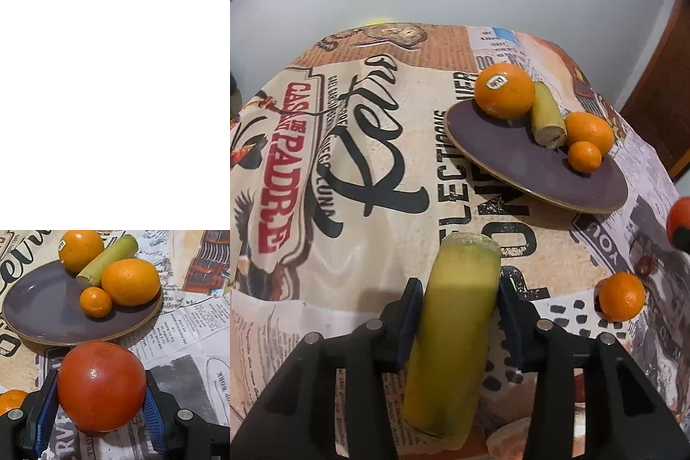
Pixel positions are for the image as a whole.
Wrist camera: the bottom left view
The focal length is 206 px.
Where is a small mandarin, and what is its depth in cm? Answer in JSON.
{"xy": [96, 302], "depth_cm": 20.6}
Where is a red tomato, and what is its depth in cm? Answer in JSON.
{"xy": [101, 385], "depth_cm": 9.1}
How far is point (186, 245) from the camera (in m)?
0.286
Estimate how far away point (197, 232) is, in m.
0.297
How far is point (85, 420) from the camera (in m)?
0.093
